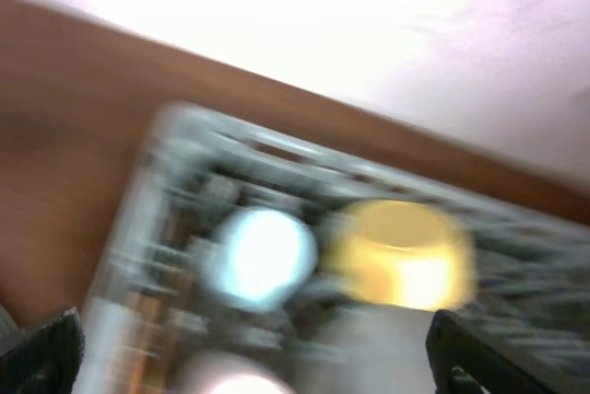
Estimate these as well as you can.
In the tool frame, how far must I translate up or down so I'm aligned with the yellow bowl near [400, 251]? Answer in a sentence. Shift 86 mm down.
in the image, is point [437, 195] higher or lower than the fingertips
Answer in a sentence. In the image, point [437, 195] appears higher than the fingertips.
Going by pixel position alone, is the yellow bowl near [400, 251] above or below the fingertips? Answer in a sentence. In the 2D image, the yellow bowl near [400, 251] is above the fingertips.
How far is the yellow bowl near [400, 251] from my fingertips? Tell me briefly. About 223 mm straight-line.
